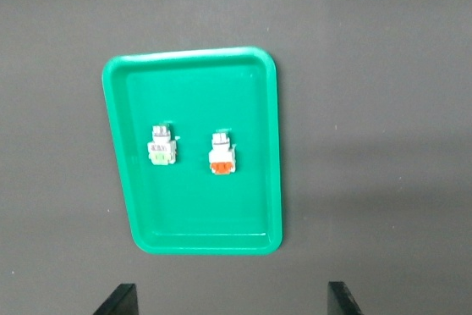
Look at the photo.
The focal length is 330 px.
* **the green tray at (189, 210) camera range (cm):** 58
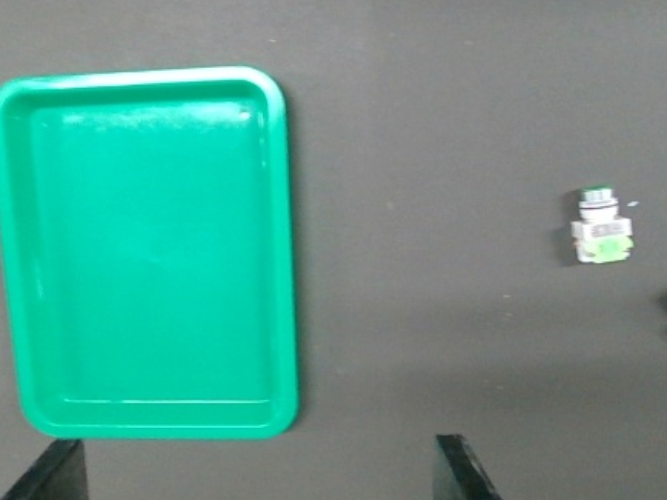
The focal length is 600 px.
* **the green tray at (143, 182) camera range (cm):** 55
